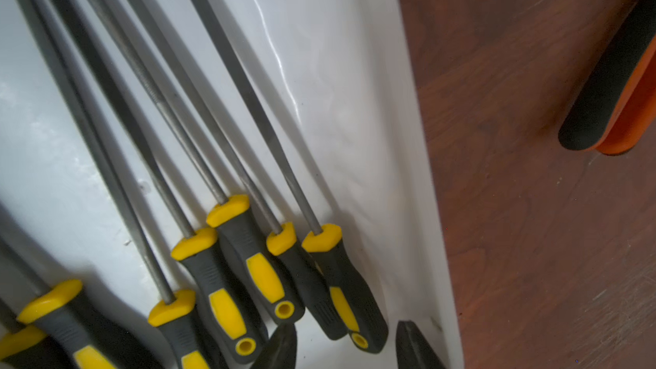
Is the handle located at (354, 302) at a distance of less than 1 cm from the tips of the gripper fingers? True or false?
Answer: false
